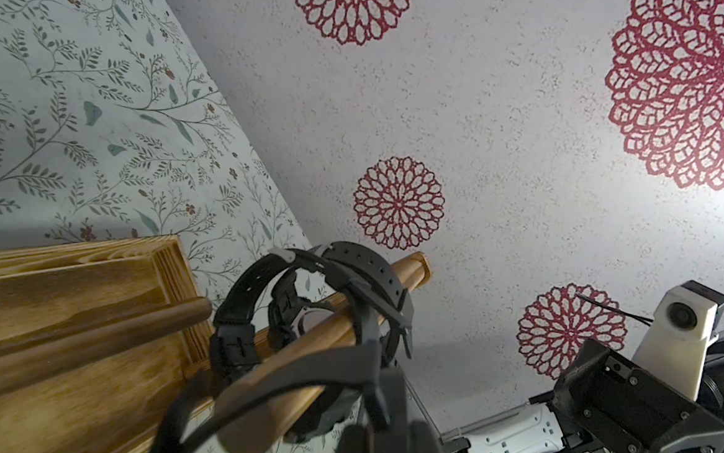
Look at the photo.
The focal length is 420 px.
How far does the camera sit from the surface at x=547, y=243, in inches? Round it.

Approximately 29in.

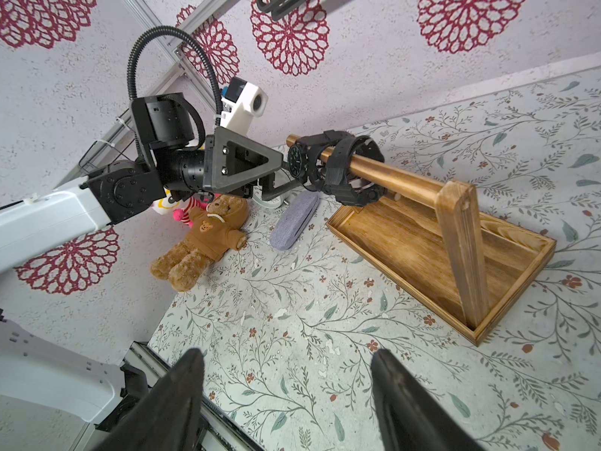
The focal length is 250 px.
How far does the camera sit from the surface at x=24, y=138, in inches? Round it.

Approximately 21in.

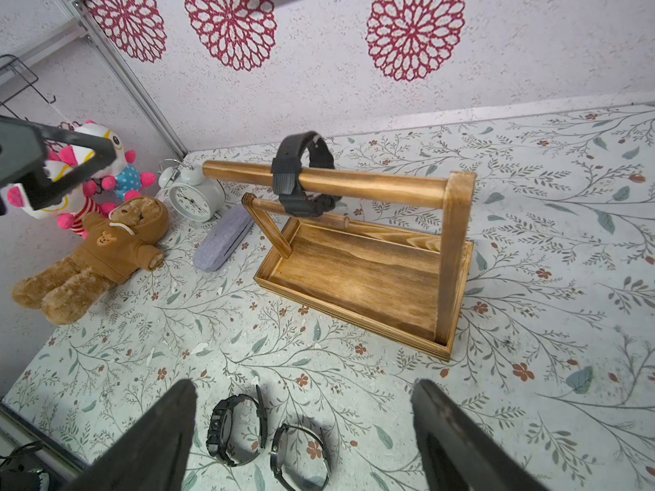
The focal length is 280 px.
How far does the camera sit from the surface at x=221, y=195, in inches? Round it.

Approximately 23in.

